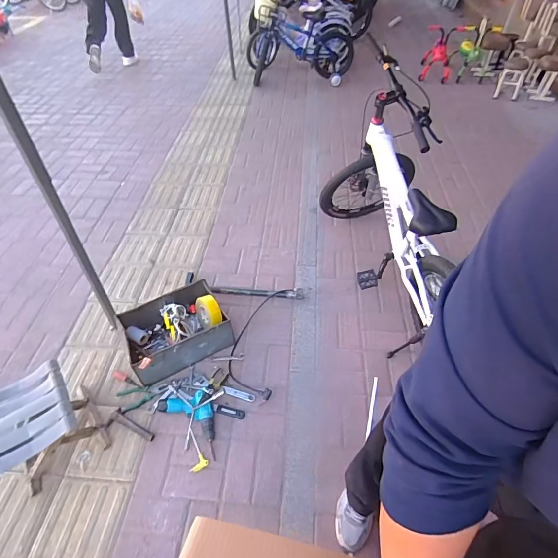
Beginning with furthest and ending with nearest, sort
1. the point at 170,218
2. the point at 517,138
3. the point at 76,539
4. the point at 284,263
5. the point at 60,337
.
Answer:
the point at 517,138, the point at 170,218, the point at 284,263, the point at 60,337, the point at 76,539

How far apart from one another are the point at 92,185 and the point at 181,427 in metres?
1.723

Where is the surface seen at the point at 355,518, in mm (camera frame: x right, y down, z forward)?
(230, 722, 1081)

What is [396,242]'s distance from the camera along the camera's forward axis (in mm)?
1489

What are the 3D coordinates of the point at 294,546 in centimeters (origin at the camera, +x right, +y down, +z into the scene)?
(2.3, 40.8, 54.7)

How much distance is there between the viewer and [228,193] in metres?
2.295

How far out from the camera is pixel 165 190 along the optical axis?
88.86 inches

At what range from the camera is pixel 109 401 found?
1.346 m

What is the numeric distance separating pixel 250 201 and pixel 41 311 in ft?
4.140

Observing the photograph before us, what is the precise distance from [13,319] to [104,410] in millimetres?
708

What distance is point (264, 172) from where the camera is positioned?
2373 mm

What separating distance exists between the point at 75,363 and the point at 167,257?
2.134 ft

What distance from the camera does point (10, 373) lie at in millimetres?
1446

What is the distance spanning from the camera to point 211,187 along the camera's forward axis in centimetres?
230.2

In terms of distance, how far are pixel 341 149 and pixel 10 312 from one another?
7.191 feet

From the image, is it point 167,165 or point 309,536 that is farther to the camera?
point 167,165

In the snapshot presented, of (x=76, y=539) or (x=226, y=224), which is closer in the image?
(x=76, y=539)

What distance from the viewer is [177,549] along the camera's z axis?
41.94 inches

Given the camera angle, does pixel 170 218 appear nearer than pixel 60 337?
No

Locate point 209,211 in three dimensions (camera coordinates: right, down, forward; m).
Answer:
(-0.419, -0.410, 2.170)

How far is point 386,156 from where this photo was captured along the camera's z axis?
143.5cm

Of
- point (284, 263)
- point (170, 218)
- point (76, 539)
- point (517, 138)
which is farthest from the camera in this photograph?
point (517, 138)

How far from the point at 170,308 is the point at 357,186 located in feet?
3.670
